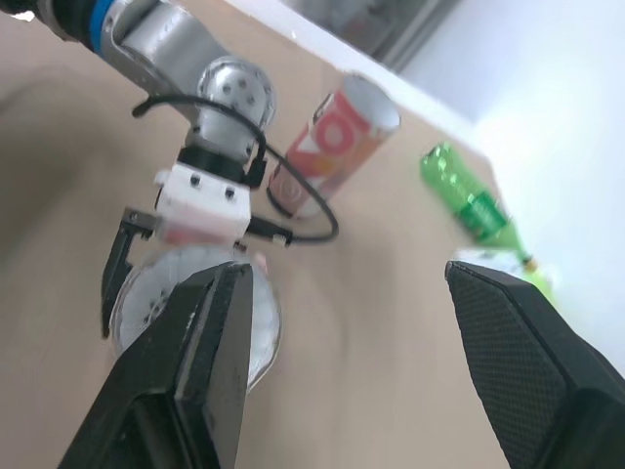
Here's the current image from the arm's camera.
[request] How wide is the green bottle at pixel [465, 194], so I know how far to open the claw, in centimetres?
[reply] Roughly 5.7 cm.
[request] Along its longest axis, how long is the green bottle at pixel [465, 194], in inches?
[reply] Looks like 9.2 in.
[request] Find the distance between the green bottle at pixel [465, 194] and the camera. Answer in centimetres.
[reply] It's about 58.1 cm away.
